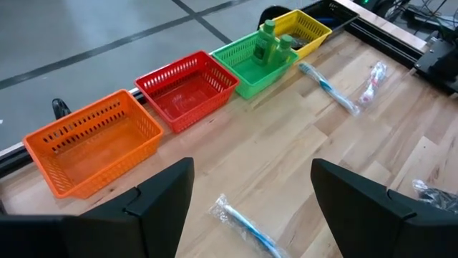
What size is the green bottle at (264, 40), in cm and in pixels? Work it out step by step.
Actual span ≈ 9.6 cm
Edges: (259, 64), (270, 20)
Apparent span = sqrt((270 - 259)^2 + (64 - 20)^2) = 45 px
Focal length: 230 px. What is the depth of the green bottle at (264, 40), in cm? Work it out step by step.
Distance = focal length * actual span / apparent span = 230 * 9.6 / 45 = 49.1 cm
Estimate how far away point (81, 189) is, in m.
0.291
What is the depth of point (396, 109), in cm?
51.9
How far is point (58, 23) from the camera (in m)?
1.802
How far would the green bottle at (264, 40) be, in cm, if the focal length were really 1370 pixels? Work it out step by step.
Distance = focal length * actual span / apparent span = 1370 * 9.6 / 45 = 292.3 cm
